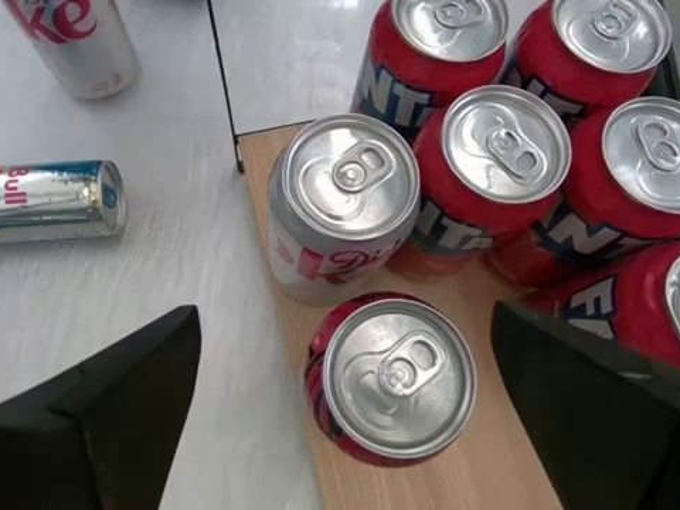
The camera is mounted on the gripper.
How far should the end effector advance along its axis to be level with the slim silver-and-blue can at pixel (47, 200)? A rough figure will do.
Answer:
About 0.19 meters.
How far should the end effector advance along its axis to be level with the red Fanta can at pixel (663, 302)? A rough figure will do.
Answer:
About 0.06 meters.
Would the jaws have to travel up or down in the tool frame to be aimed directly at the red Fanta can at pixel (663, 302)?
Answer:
Down.
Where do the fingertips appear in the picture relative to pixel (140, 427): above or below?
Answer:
Above.
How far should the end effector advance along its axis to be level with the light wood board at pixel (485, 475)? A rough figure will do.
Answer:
About 0.11 meters.
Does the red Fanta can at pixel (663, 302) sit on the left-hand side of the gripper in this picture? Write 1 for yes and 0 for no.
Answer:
0
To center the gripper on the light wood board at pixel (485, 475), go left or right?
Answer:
Right.
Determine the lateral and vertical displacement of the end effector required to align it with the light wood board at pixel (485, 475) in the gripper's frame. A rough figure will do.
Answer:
0.10 meters right, 0.16 meters down.
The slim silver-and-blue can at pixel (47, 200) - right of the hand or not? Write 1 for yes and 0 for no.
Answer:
0
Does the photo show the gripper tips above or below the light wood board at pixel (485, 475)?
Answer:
Above.
